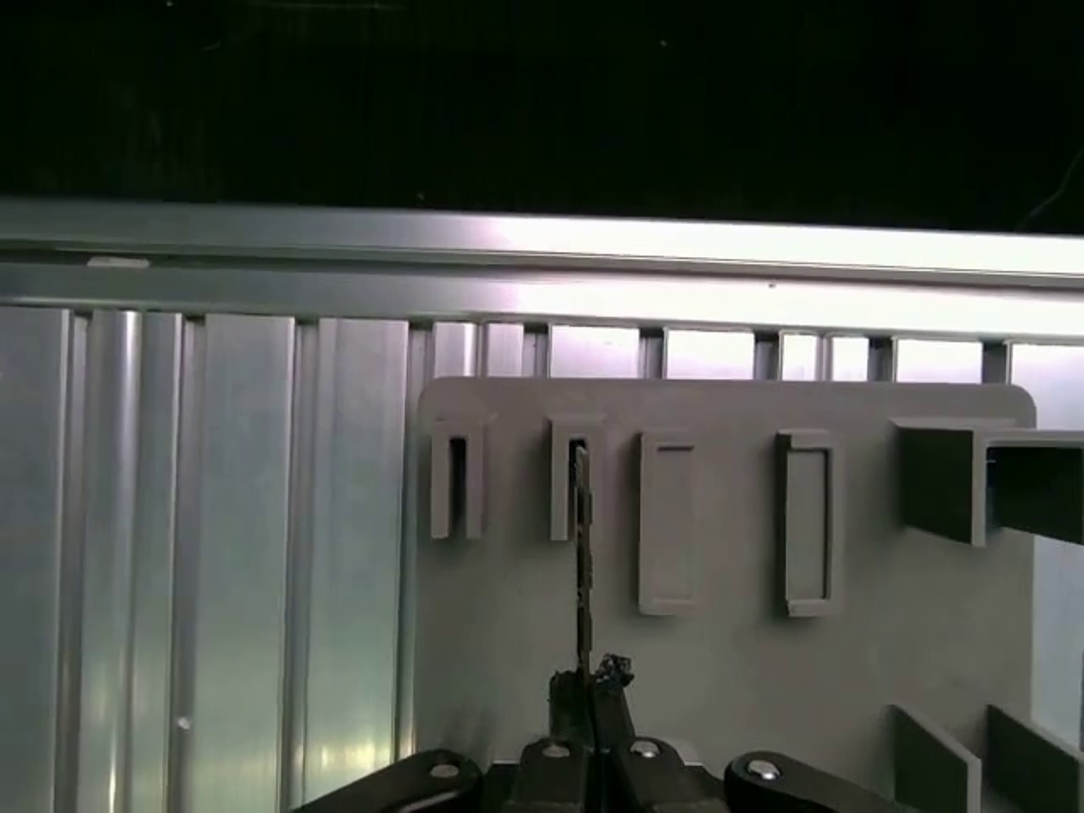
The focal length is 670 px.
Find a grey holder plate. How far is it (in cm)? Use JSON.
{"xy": [769, 593], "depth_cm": 22.4}
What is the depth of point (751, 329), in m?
0.231
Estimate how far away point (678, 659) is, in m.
0.225
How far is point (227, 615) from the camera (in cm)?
23.1
